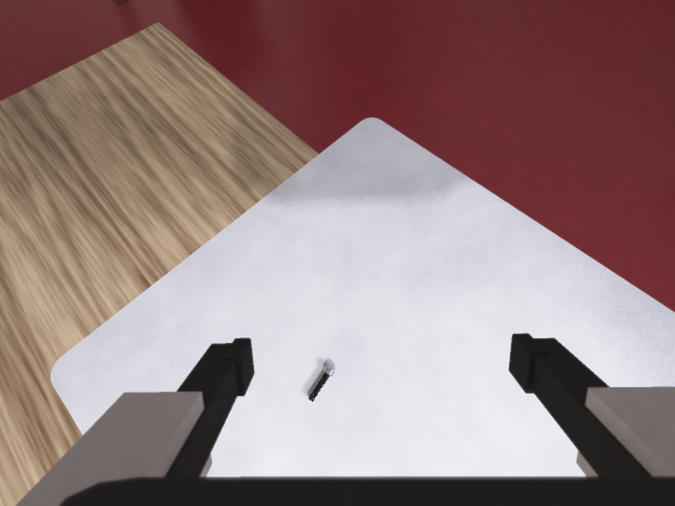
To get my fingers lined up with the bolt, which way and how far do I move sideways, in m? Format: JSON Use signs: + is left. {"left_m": 0.034}
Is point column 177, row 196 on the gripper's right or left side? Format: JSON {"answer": "left"}
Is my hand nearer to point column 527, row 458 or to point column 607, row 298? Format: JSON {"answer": "point column 527, row 458"}
